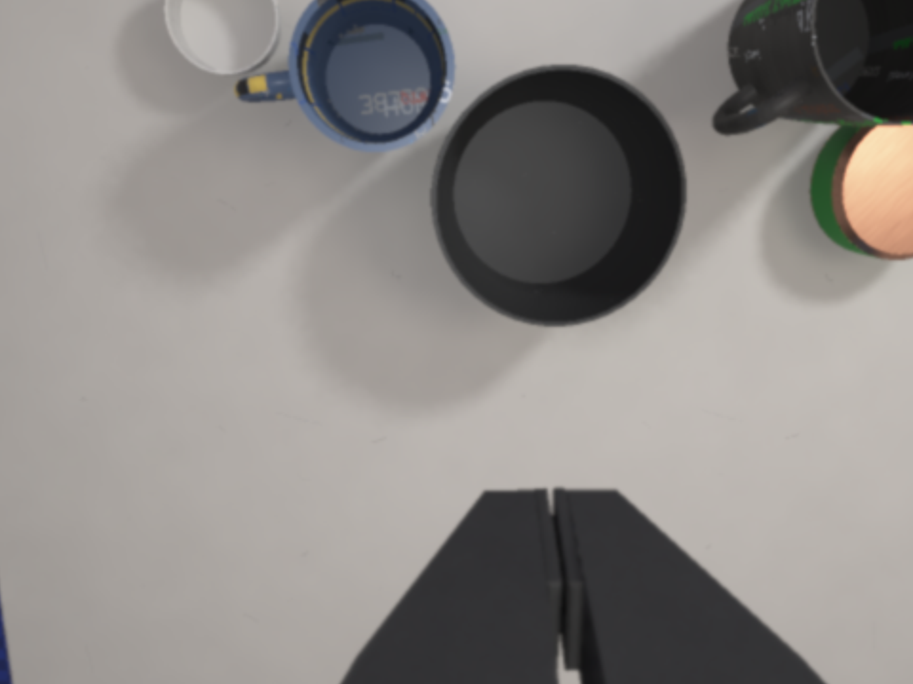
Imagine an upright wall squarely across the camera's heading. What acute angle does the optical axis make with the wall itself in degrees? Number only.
13
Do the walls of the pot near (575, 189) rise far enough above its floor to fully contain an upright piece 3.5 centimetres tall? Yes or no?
yes
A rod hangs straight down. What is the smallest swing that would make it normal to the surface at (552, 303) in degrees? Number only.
76
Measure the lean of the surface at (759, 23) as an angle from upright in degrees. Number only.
4
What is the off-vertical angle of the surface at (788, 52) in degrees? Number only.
2
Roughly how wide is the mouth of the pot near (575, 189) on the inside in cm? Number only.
12.6
